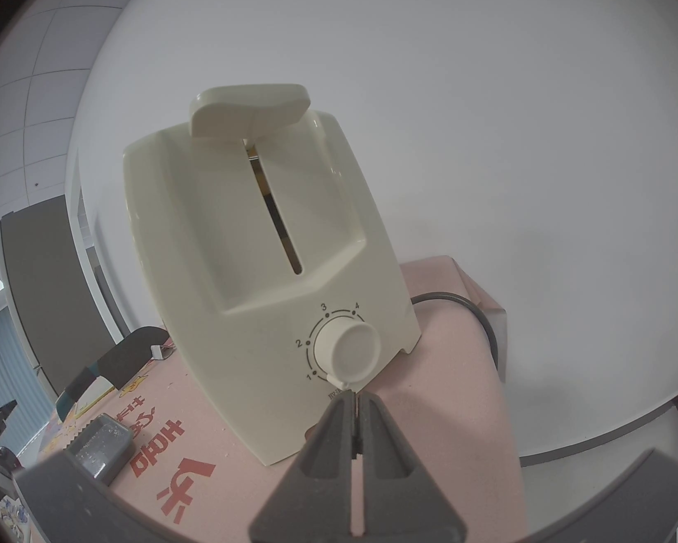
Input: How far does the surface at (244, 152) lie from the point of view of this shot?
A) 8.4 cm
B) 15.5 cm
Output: A
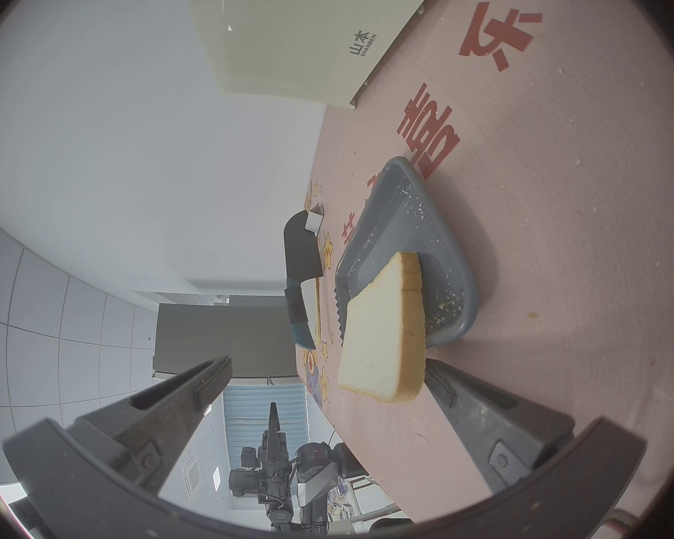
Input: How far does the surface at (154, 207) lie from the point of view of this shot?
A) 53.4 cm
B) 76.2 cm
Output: A
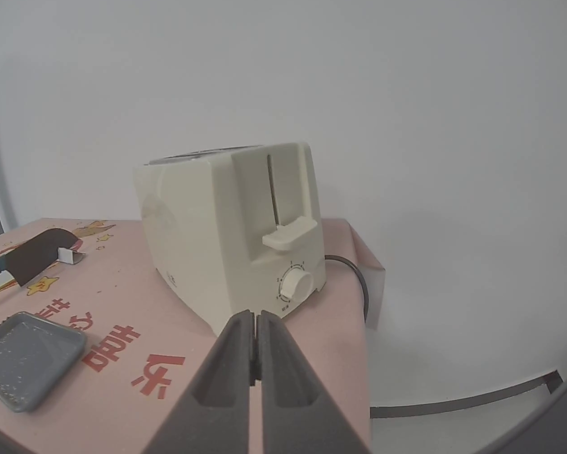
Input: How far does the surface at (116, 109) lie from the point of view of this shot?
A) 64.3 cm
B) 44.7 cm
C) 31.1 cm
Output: B
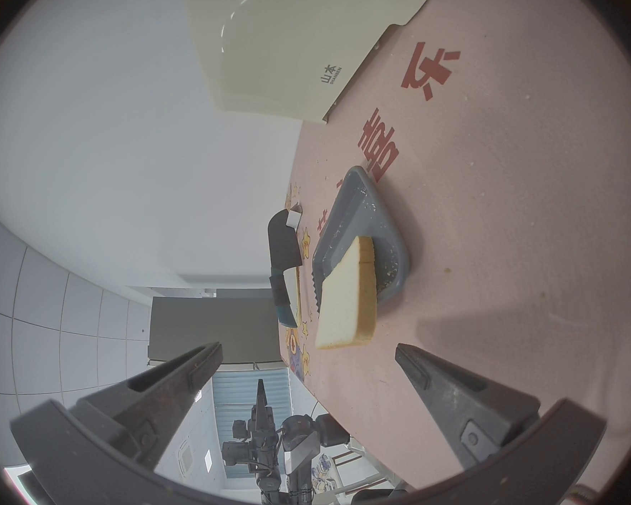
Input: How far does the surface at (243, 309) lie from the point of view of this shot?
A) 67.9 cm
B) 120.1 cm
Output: B
